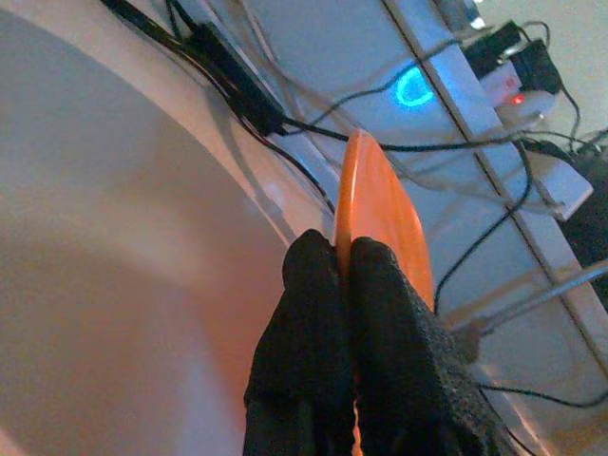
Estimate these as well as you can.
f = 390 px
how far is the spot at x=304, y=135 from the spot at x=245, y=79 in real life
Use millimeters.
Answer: 109 mm
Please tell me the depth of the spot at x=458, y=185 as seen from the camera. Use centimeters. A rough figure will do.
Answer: 49 cm
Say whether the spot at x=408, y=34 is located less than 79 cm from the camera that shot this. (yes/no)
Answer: Yes
